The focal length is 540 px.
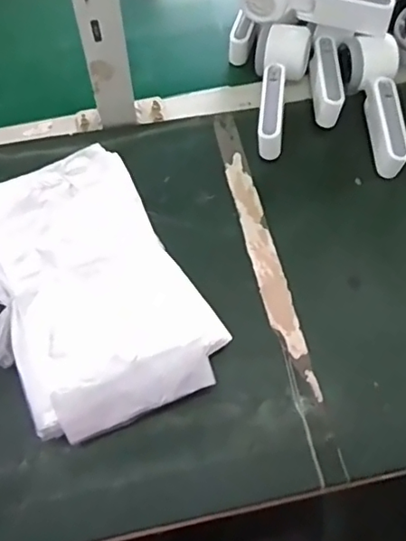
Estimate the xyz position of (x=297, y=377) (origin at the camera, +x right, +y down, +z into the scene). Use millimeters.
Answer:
(87, 97, 504)

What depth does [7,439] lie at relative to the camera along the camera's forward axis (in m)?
0.47

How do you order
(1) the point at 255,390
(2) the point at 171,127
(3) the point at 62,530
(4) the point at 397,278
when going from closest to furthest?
(3) the point at 62,530 < (1) the point at 255,390 < (4) the point at 397,278 < (2) the point at 171,127

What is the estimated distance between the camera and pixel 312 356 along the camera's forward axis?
51.5 cm

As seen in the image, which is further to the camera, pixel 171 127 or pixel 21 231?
pixel 171 127

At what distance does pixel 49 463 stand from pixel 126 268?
0.590ft

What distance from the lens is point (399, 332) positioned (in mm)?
526

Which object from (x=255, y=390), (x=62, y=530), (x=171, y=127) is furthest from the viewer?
(x=171, y=127)

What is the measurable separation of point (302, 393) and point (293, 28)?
0.40 meters

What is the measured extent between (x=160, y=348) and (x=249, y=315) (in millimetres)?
103

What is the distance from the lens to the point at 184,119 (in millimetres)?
623

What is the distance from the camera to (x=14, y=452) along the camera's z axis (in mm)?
467

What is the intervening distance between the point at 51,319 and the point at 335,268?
0.928 ft

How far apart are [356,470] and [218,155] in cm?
34.3

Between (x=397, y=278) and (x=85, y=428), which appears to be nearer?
(x=85, y=428)

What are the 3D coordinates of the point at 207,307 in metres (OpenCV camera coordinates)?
(0.004, 0.034, 0.502)

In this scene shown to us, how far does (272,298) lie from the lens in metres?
0.54

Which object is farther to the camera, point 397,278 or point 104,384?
point 397,278

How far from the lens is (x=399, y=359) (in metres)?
0.52

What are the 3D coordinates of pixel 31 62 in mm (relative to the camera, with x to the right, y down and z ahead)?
(-279, -338, 868)

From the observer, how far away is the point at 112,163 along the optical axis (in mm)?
529

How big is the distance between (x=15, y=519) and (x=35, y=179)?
0.979 ft

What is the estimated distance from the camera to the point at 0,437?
0.47 metres
